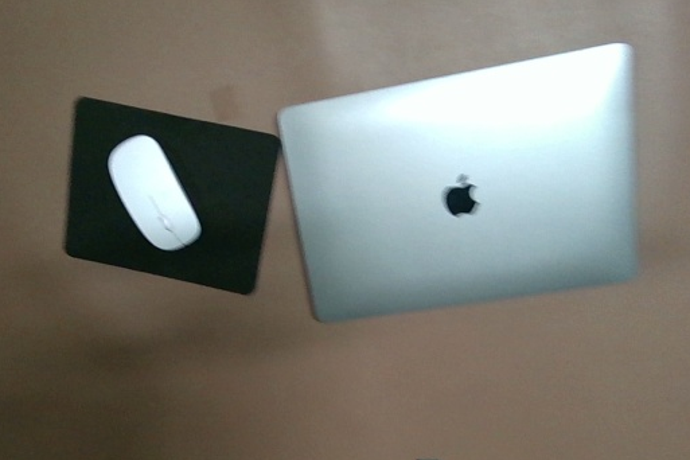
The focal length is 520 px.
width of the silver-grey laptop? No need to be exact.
21 centimeters
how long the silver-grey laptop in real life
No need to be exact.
30 centimeters
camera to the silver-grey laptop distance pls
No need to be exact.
47 centimeters
